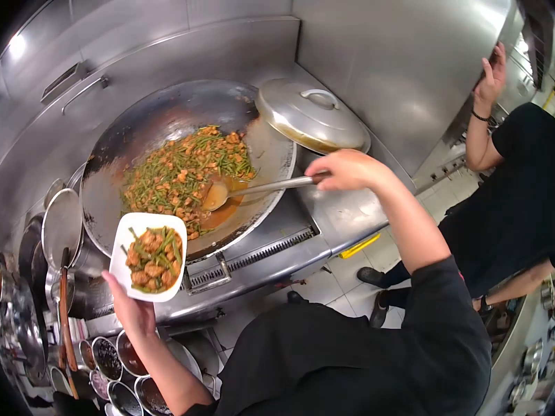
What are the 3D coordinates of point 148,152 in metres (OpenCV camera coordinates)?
(-0.507, -0.216, 0.704)

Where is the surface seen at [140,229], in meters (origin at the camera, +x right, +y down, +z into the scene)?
(-0.262, 0.040, 0.344)

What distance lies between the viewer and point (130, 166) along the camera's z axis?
2.150 feet

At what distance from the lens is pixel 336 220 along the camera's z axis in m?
0.761

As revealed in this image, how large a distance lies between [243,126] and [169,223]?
20.42 inches

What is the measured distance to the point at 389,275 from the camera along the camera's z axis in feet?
4.528

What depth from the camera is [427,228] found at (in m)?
0.277

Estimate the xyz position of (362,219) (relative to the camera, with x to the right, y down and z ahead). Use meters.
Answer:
(0.322, 0.043, 0.763)

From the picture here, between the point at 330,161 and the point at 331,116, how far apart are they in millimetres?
351

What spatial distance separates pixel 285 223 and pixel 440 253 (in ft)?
1.922

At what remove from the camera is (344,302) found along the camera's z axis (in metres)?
1.394

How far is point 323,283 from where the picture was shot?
1.453m

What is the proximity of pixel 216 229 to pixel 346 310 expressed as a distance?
124.1 centimetres

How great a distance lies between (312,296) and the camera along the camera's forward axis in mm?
1418

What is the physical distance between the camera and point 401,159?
66.9 centimetres

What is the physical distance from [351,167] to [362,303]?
4.551 ft

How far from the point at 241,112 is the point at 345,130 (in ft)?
1.248

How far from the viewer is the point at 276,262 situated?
2.260ft
